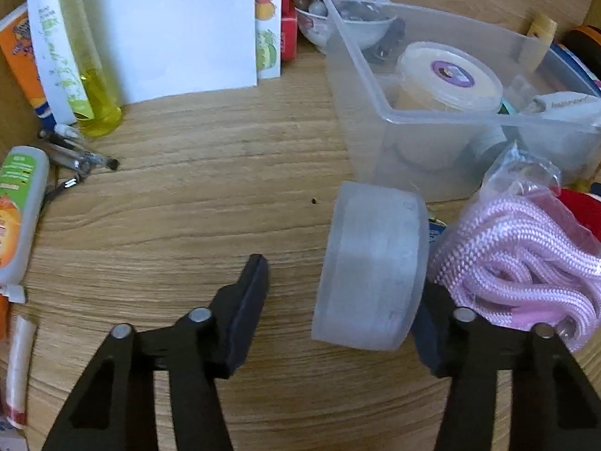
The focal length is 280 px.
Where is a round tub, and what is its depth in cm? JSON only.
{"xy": [449, 75], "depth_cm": 14.6}
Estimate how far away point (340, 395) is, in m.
0.101
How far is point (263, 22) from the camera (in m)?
0.192
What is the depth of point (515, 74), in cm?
27.2
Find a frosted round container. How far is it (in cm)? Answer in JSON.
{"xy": [371, 273], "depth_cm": 7.9}
